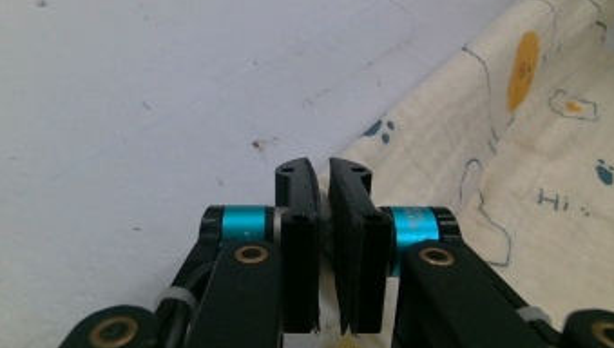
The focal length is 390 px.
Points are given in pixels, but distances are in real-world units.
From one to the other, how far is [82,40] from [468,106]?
0.201m

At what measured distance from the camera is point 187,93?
0.196 metres

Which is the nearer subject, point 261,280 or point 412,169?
point 261,280

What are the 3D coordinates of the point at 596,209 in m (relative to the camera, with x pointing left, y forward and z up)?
(-0.144, 0.204, -0.018)

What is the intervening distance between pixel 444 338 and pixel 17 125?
7.39 inches

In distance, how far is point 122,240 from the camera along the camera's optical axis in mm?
145

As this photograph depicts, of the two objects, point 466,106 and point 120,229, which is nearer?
point 120,229

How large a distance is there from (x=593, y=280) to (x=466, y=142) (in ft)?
0.262

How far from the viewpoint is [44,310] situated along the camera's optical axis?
0.413 feet

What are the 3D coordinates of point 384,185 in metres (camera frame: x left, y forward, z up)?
(-0.030, 0.155, -0.005)

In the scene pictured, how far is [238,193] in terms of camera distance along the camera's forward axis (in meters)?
0.168

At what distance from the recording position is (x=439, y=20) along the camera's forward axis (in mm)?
284

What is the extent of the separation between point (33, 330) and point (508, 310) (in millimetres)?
138

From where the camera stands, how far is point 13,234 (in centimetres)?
13.8

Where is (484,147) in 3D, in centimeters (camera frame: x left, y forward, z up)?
(-8.8, 20.2, 1.3)

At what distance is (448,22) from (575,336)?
0.269 m

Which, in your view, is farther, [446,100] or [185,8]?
[185,8]

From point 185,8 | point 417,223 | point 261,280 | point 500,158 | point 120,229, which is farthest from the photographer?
point 185,8

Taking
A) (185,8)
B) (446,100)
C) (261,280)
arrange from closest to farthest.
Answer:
(261,280)
(446,100)
(185,8)

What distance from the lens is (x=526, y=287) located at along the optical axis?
17.0 centimetres

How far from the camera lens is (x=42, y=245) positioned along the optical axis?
138 millimetres

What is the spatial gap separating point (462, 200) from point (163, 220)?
0.435 feet

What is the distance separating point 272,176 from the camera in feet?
0.580
